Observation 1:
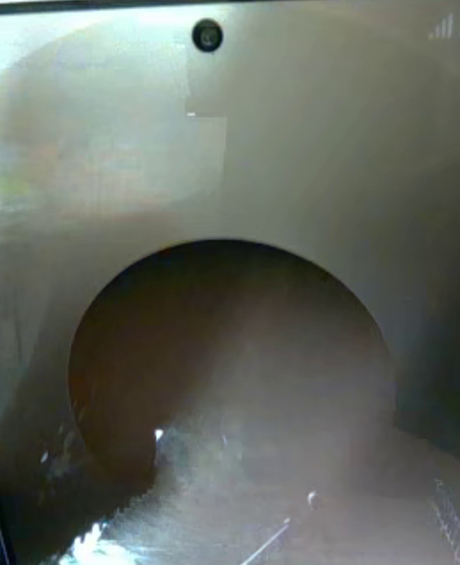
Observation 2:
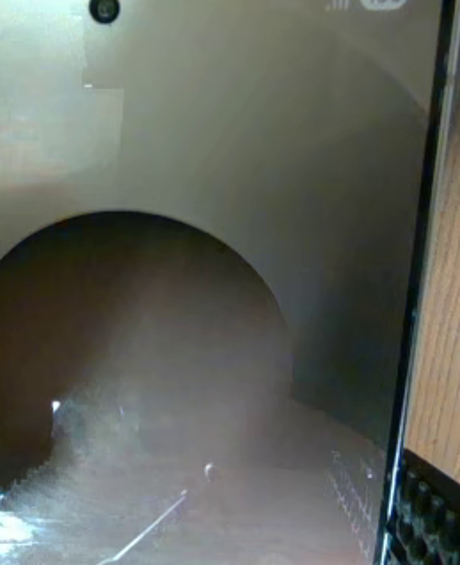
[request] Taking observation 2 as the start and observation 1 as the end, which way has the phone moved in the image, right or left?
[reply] Right.
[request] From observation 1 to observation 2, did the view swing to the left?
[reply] No.
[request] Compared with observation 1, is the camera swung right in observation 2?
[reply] Yes.
